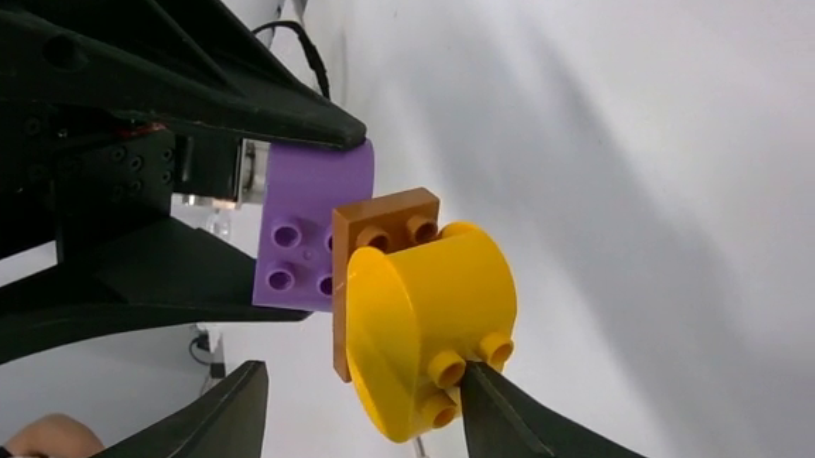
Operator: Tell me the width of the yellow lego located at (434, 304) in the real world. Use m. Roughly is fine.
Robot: 0.05 m
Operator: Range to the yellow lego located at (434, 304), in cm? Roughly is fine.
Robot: 14 cm
